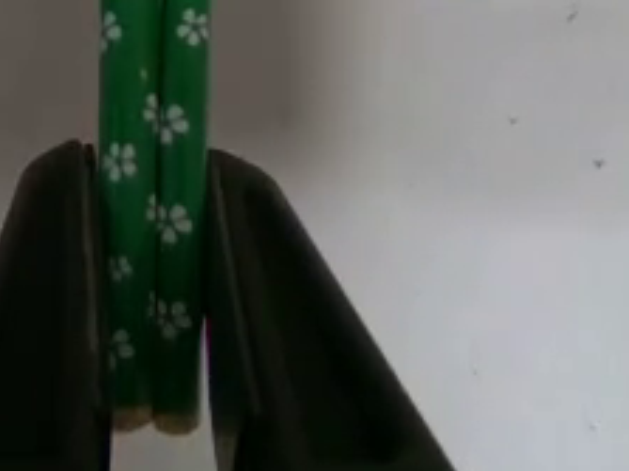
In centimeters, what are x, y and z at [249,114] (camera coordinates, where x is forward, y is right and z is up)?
(16.1, -1.1, 2.1)

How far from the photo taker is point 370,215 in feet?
0.572

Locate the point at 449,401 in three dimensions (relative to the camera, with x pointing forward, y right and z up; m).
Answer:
(0.193, 0.025, -0.032)

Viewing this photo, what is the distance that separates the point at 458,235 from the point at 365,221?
0.060 ft

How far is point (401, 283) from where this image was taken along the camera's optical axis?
181 millimetres

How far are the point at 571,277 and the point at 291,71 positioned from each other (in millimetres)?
69

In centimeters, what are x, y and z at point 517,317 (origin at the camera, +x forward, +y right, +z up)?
(19.1, 3.7, -1.5)

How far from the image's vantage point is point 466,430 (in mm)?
195

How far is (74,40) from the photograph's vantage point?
14.7 cm

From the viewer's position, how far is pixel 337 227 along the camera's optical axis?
0.172 meters

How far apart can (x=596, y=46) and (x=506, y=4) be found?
0.73 inches

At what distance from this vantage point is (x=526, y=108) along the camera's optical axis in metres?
0.176

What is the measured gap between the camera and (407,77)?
6.59 inches

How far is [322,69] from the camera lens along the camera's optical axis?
0.532ft

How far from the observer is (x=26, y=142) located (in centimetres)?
15.1

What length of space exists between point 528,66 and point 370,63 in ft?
0.093
